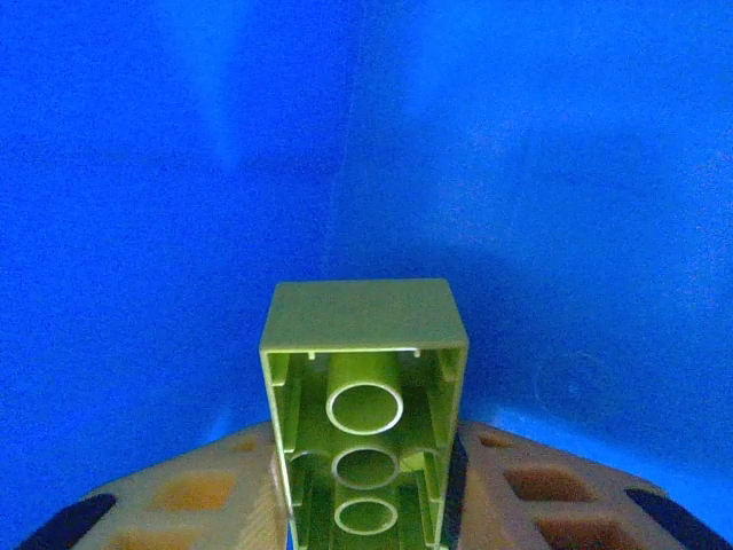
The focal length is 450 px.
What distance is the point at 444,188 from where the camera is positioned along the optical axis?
0.100 m

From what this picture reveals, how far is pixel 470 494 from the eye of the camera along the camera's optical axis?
0.070 m

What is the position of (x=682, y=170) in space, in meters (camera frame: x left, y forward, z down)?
(-0.058, 0.081, -0.019)

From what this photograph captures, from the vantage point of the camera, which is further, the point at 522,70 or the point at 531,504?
the point at 522,70

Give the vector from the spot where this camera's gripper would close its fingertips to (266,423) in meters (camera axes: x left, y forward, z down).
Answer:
(0.020, -0.005, -0.006)

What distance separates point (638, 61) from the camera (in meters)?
0.080

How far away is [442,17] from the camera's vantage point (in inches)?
3.66

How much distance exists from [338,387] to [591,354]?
5.5cm

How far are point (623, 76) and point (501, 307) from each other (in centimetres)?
5.0

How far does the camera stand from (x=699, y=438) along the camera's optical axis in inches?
3.45

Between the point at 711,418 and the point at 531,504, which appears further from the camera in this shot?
the point at 711,418

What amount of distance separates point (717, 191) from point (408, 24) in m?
0.068

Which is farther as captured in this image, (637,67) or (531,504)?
(637,67)

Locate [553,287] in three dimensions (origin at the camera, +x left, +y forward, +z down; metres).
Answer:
(-0.040, 0.094, 0.002)

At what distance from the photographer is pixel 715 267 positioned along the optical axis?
0.267 feet

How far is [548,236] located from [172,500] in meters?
0.083

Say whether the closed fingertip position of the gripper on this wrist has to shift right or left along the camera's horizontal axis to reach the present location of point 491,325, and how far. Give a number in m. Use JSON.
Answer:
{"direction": "right", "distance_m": 0.028}

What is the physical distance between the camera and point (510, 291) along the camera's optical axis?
0.321 ft

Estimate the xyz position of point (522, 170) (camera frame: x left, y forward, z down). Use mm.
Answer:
(-33, 92, -22)

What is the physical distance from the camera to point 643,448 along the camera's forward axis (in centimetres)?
9.2

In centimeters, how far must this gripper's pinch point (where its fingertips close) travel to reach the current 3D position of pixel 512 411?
3.5

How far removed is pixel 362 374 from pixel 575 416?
53 mm

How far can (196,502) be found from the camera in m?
0.071
